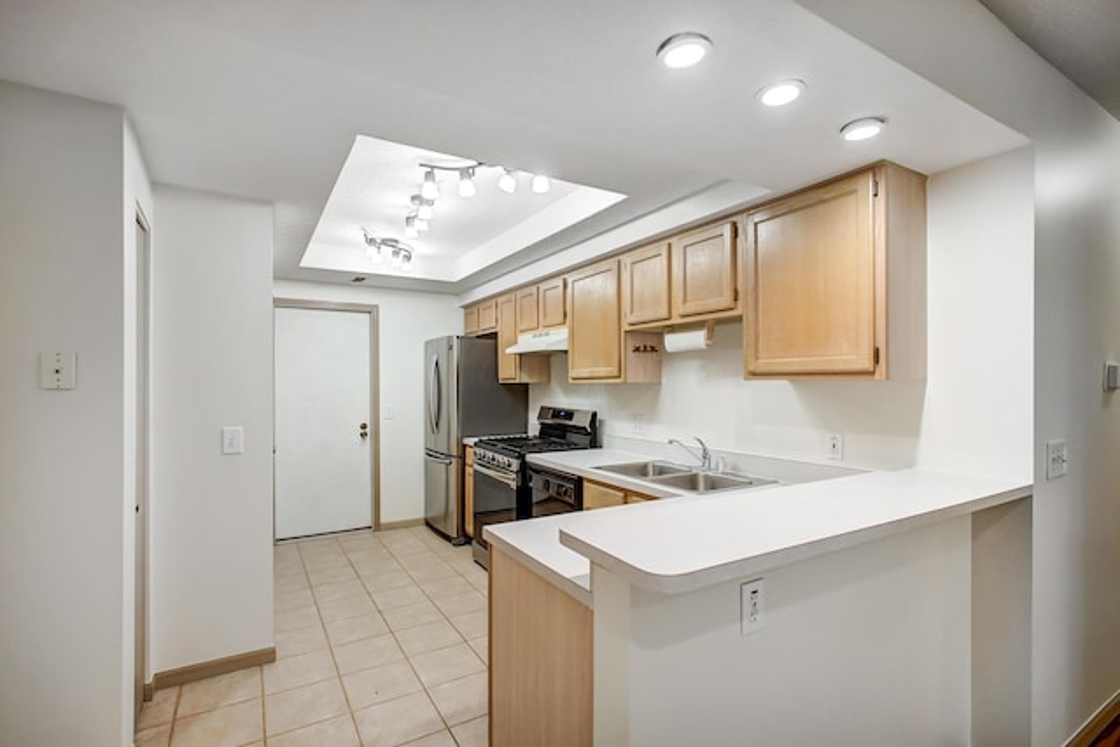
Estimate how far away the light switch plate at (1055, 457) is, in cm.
184.3
